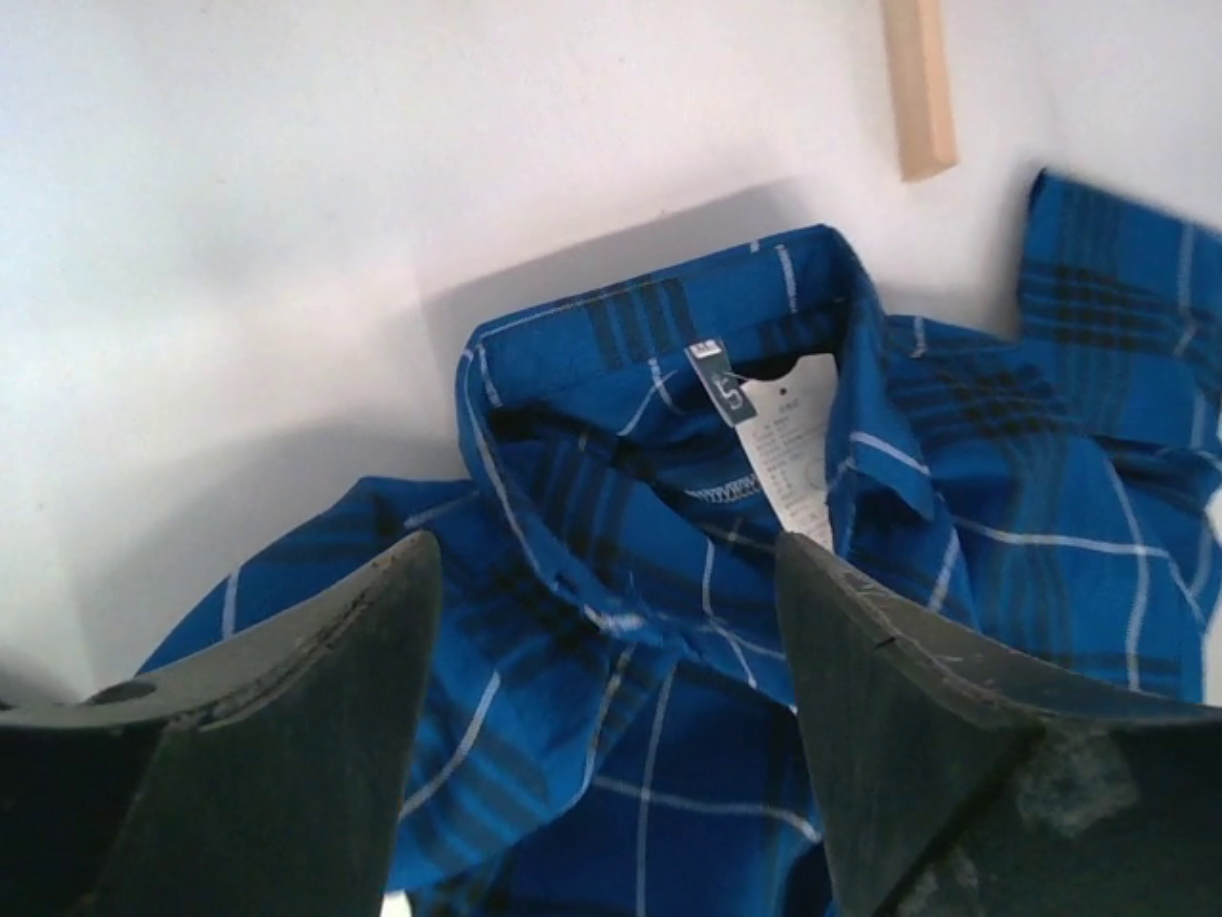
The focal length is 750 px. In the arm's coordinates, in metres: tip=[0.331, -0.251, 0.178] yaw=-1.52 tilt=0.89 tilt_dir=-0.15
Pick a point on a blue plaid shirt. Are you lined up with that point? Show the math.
Blue plaid shirt: at (608, 765)
Where the gripper would land if it went straight down: (546, 517)
Offset right in the image ≈ 0.025 m
Offset up in the image ≈ -0.091 m
Image right, in the arm's axes = (cos(yaw), sin(yaw)) = (cos(-1.52), sin(-1.52)) = (0.051, -0.999)
Image up, in the arm's axes = (-sin(yaw), cos(yaw)) = (0.999, 0.051)
Move = offset right * image right + offset up * image up = 0.025 * (0.051, -0.999) + (-0.091) * (0.999, 0.051) = (-0.090, -0.030) m
Goal = tip + move = (0.331, -0.251) + (-0.090, -0.030) = (0.241, -0.281) m
Distance to move = sqrt((-0.090)^2 + (-0.030)^2) = 0.095 m
Lined up (within 0.02 m)? 0.095 >= 0.02, so no
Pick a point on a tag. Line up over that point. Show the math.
Tag: at (707, 354)
Where the gripper would land if it went straight down: (546, 517)
Offset right in the image ≈ 0.070 m
Offset up in the image ≈ 0.057 m
Image right, in the arm's axes = (cos(yaw), sin(yaw)) = (cos(-1.52), sin(-1.52)) = (0.051, -0.999)
Image up, in the arm's axes = (-sin(yaw), cos(yaw)) = (0.999, 0.051)
Move = offset right * image right + offset up * image up = 0.070 * (0.051, -0.999) + 0.057 * (0.999, 0.051) = (0.061, -0.067) m
Goal = tip + move = (0.331, -0.251) + (0.061, -0.067) = (0.392, -0.318) m
Distance to move = sqrt(0.061^2 + (-0.067)^2) = 0.091 m
Already lined up (within 0.02 m)? 0.091 >= 0.02, so no
